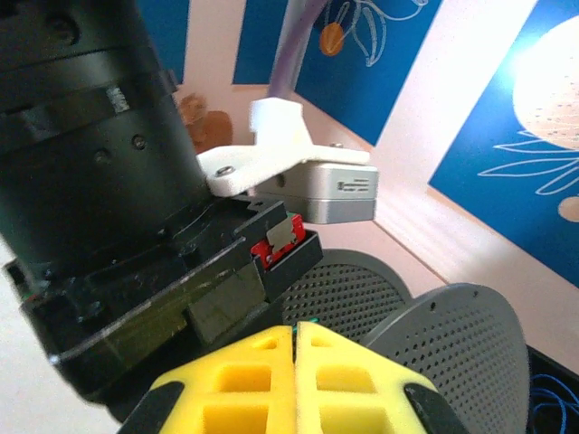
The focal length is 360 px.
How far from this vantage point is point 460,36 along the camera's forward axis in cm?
52.2

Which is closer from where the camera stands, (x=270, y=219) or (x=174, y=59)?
(x=270, y=219)

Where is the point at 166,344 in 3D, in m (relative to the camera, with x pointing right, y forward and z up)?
(-0.025, 0.073, -0.026)

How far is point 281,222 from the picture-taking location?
0.309 feet

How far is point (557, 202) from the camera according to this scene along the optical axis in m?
0.478

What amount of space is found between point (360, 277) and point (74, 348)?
0.155 m

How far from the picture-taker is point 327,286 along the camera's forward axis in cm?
18.2

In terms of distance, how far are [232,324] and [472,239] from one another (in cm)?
58.6

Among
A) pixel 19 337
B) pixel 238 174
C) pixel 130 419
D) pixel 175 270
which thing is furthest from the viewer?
pixel 19 337

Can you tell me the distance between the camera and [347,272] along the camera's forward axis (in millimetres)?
190

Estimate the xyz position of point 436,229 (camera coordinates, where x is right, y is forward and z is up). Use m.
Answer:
(0.260, 0.619, -0.021)

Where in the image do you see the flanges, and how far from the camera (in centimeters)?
(362,289), 19.6 centimeters

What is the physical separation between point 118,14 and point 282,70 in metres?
0.749

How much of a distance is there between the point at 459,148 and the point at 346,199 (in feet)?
1.638

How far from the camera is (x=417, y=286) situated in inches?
23.41

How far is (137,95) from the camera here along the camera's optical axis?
0.083 metres

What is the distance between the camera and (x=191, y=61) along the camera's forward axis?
64.6cm

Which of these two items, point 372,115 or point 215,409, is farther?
point 372,115
